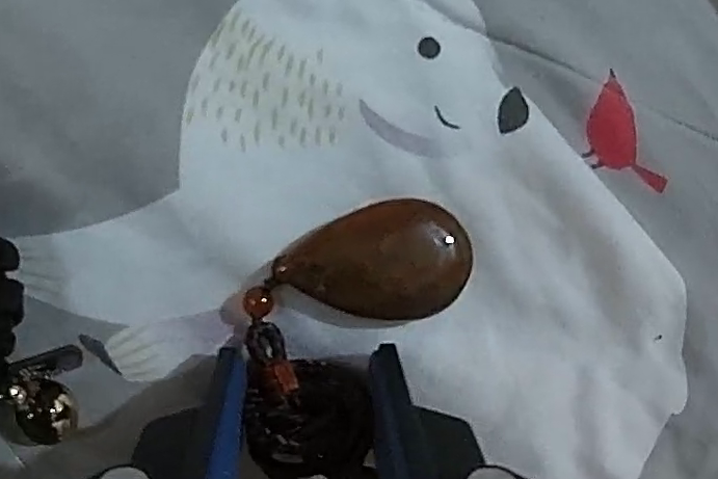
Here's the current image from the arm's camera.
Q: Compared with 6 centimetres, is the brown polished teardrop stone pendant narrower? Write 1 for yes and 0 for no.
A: 1
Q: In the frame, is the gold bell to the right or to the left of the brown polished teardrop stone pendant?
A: left
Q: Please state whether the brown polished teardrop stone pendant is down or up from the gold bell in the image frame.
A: up
